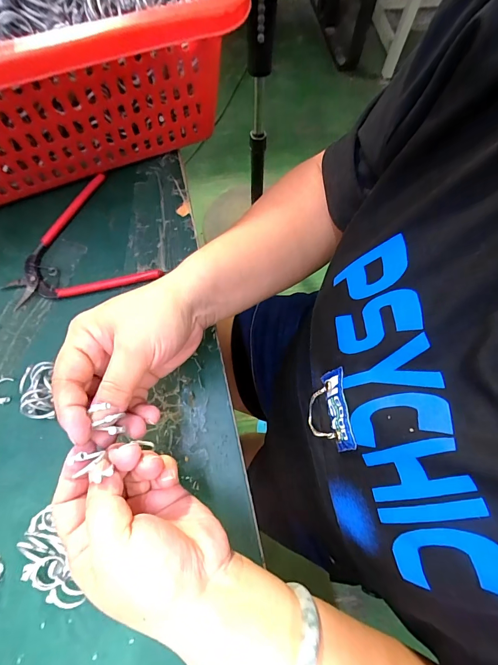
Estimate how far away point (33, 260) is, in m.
0.349
